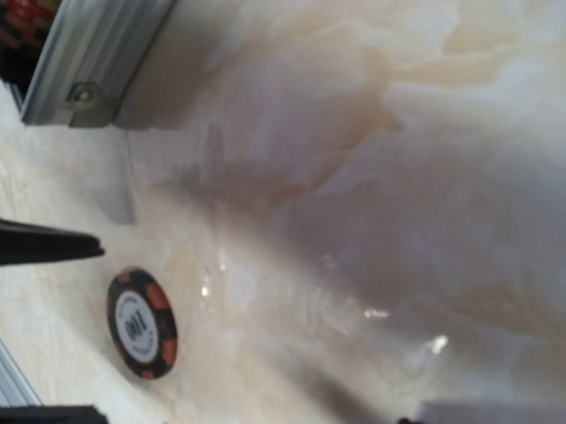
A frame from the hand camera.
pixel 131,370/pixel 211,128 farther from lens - Pixel 131,370.
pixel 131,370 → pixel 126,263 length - 4 centimeters.
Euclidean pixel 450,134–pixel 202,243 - 8 centimeters.
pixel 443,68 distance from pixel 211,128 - 7 centimeters.
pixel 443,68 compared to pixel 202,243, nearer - Pixel 443,68.
